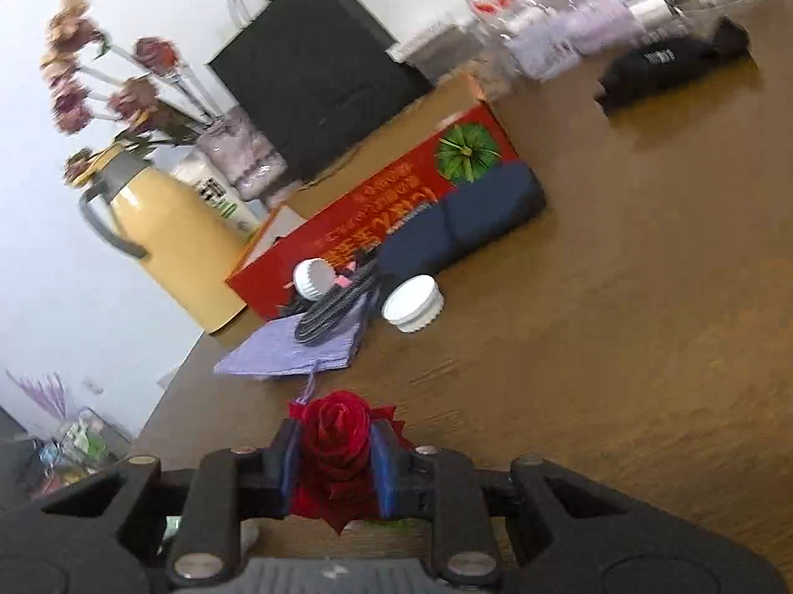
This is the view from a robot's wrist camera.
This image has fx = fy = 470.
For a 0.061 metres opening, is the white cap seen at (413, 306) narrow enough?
yes
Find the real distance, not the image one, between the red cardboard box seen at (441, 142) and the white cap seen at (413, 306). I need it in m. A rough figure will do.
0.16 metres
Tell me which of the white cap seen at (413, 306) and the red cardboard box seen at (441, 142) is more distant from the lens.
the red cardboard box
